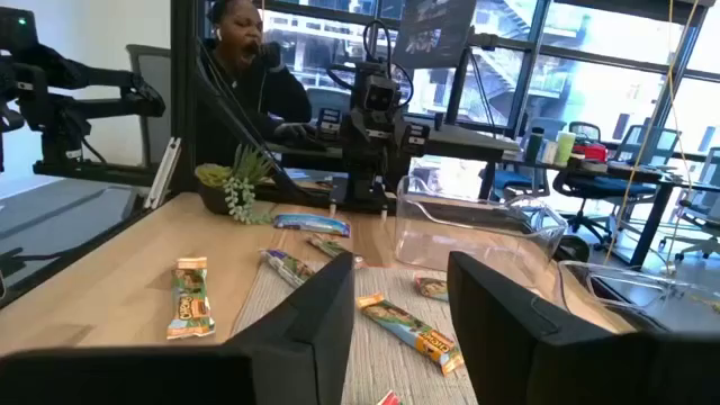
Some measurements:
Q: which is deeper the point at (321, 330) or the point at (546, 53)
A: The point at (546, 53), I'd say.
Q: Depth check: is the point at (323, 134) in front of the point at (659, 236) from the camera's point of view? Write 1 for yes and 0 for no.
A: 1
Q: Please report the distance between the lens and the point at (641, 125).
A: I'd estimate 3.38 meters.
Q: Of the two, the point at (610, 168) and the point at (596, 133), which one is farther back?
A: The farther one is the point at (596, 133).
